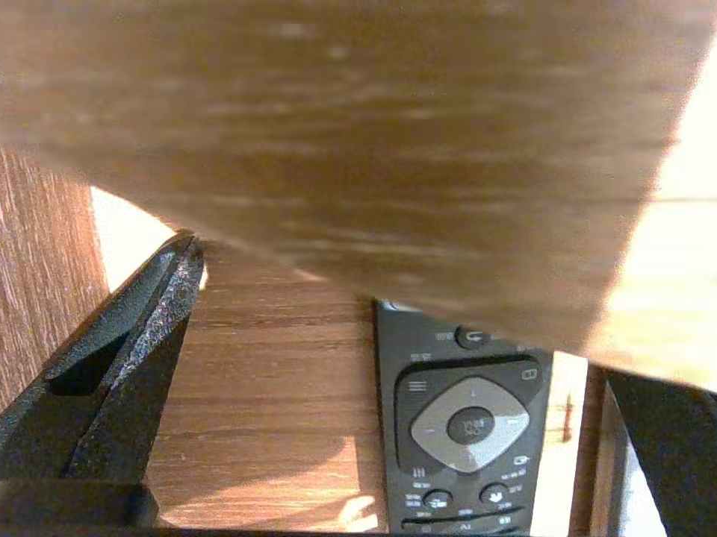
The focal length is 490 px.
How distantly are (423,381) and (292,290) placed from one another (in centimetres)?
4.5

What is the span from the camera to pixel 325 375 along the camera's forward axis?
0.15 metres

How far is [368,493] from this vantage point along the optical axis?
0.16 metres

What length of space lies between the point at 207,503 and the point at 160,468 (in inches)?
0.81

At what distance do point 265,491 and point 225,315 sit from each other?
2.60 inches

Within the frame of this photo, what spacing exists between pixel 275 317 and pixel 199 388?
0.04m

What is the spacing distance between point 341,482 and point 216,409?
4.9 cm

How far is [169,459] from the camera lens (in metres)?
0.16

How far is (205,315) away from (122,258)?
0.03 metres

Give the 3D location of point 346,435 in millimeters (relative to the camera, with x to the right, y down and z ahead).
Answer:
(-4, 55, 158)

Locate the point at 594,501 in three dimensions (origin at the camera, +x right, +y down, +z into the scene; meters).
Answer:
(0.079, 0.078, 0.161)

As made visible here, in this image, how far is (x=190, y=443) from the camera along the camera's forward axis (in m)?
0.15

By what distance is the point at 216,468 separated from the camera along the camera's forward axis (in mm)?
159

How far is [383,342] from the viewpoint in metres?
0.13

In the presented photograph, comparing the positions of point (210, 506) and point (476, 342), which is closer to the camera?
point (476, 342)

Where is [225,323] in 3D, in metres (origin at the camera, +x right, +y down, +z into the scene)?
(-0.040, 0.016, 0.143)

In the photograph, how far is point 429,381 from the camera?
0.13 meters

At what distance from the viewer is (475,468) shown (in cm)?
13.4

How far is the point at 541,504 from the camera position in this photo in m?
0.16
